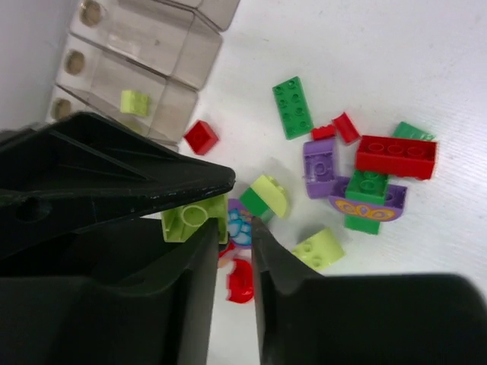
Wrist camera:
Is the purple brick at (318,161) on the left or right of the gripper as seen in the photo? right
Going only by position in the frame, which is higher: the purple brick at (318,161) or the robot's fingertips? the purple brick at (318,161)
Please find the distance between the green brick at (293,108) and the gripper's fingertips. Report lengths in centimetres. about 21.6 cm
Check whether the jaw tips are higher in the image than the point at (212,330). yes
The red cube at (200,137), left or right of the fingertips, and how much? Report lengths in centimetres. left by 4.9 cm
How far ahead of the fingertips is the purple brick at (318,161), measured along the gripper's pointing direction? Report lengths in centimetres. about 13.3 cm
